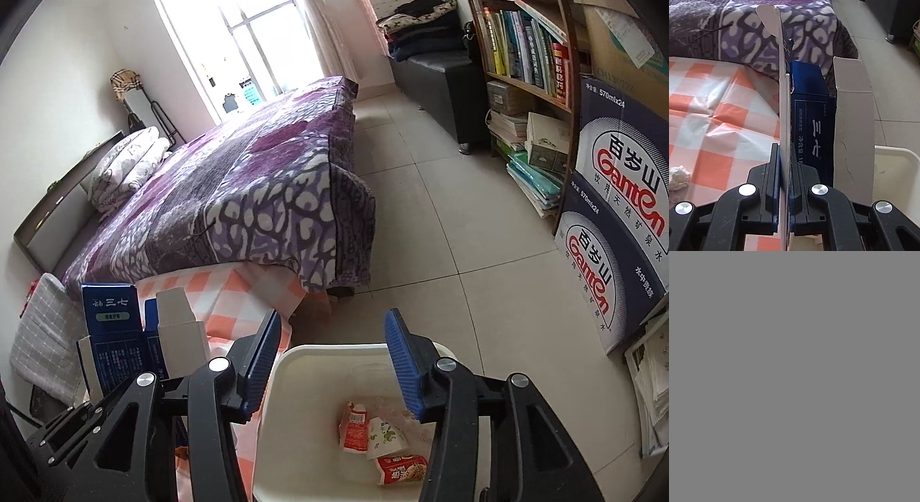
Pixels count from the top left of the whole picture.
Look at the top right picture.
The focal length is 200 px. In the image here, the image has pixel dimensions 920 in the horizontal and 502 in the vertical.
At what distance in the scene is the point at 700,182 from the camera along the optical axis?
0.896 ft

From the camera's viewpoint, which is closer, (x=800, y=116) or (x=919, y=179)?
(x=800, y=116)

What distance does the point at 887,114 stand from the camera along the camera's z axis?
722mm

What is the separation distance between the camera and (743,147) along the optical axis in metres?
0.32

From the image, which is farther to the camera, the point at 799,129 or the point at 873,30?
the point at 873,30

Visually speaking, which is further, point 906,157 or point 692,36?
point 692,36

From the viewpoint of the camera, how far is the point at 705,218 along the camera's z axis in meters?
0.07

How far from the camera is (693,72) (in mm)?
410

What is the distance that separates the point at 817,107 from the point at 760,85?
1.234 feet

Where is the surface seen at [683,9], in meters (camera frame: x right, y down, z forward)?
(-0.303, -0.311, 0.432)

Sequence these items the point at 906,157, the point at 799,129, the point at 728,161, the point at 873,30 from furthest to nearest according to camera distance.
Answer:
the point at 873,30, the point at 906,157, the point at 728,161, the point at 799,129

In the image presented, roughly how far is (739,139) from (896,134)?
1.879 feet

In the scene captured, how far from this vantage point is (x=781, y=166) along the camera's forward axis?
10.2 centimetres

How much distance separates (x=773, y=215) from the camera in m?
0.07

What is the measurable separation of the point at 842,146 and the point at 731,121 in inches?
9.88

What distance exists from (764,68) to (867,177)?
39.6 centimetres

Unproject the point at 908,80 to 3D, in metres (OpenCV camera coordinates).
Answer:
(0.554, -0.200, 0.855)

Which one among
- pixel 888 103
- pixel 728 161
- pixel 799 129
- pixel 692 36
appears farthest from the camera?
pixel 888 103

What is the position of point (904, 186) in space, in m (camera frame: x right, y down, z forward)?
(0.211, 0.123, 0.343)

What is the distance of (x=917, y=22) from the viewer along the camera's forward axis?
0.85 meters

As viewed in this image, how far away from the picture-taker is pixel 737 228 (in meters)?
0.06

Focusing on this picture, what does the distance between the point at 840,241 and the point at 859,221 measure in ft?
0.06

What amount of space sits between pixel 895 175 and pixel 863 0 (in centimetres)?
165.0
